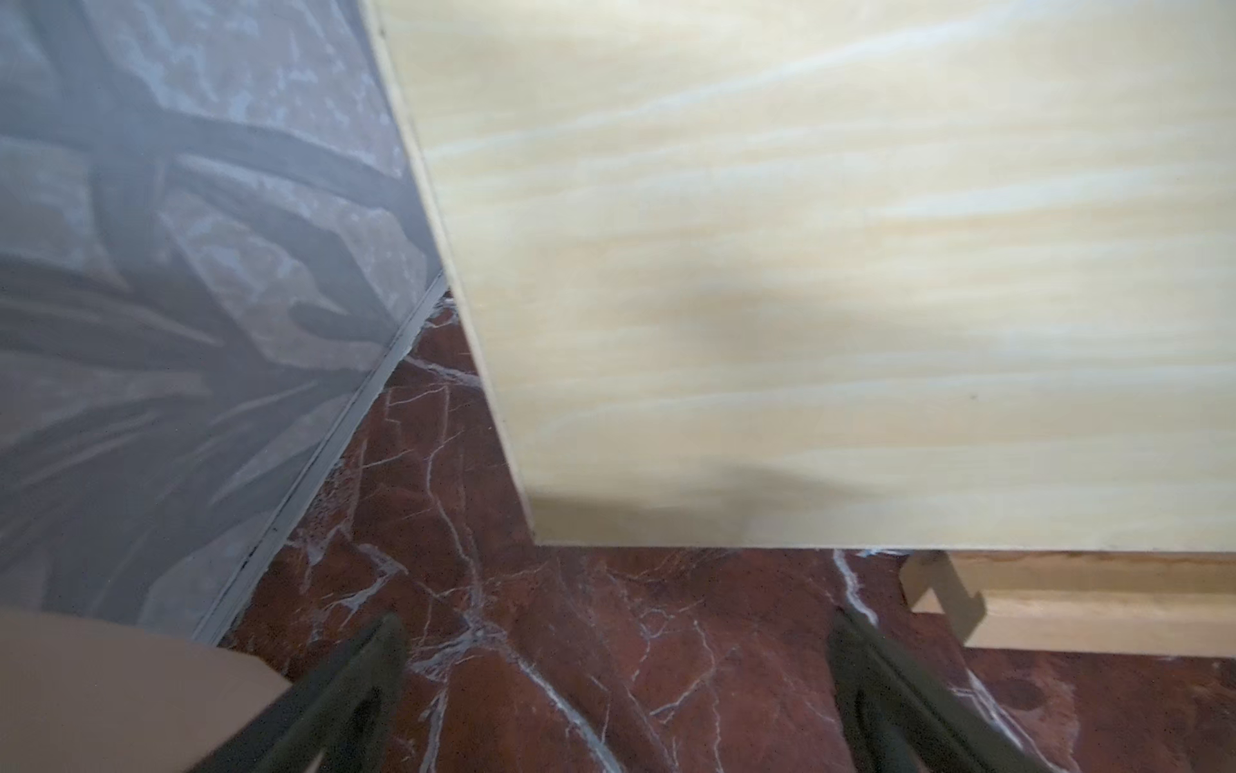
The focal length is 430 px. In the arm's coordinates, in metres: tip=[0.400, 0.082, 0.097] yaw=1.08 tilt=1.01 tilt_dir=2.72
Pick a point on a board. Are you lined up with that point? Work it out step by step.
Board: pixel (839, 248)
Spot straight below the gripper: (641, 644)
Gap right in the picture ≈ 0.047 m
Gap up in the picture ≈ 0.057 m
Picture right, in the arm's axes = (cos(yaw), sin(yaw)) = (cos(1.08), sin(1.08)) = (0.471, 0.882)
Picture up, in the arm's axes = (-sin(yaw), cos(yaw)) = (-0.882, 0.471)
Move = gap right × picture right + gap up × picture up = 0.047 × (0.471, 0.882) + 0.057 × (-0.882, 0.471) = (-0.028, 0.068) m
Target = tip + move = (0.400, 0.082) + (-0.028, 0.068) = (0.372, 0.150) m
Length of the move = √((-0.028)² + 0.068²) = 0.074 m
Lined up (within 0.02 m)? 0.074 ≥ 0.02, so no
